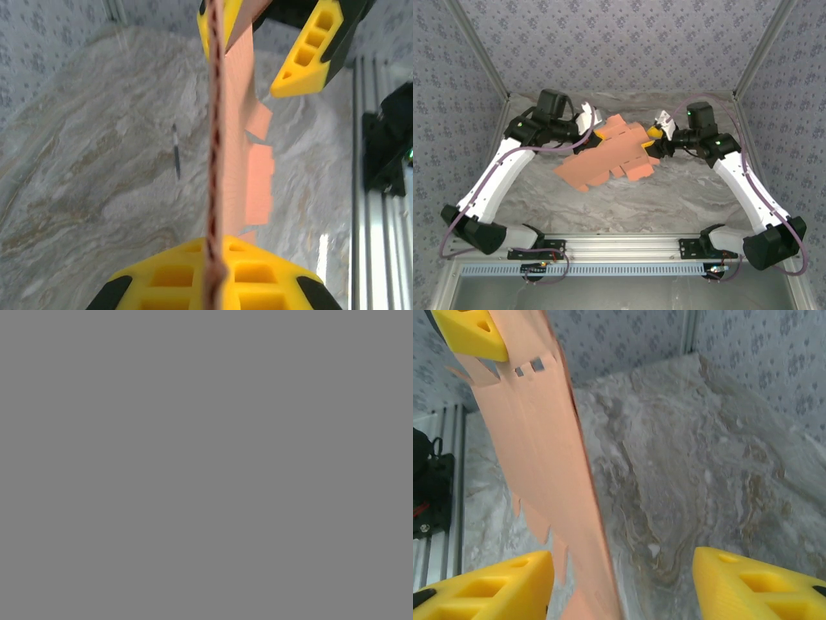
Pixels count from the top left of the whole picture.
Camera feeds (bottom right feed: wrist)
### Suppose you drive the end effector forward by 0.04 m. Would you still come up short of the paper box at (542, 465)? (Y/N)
Y

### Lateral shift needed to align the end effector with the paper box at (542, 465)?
It comes to 2.2 in left.

